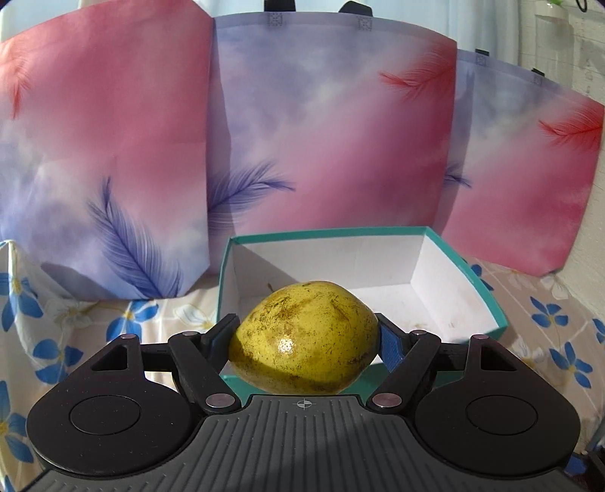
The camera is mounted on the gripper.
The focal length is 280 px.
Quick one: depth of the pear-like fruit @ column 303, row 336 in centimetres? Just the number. 10.6
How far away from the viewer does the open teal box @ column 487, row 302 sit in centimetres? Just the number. 26.5
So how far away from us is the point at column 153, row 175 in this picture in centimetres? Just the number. 33.4
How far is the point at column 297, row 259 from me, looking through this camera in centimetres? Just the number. 38.6
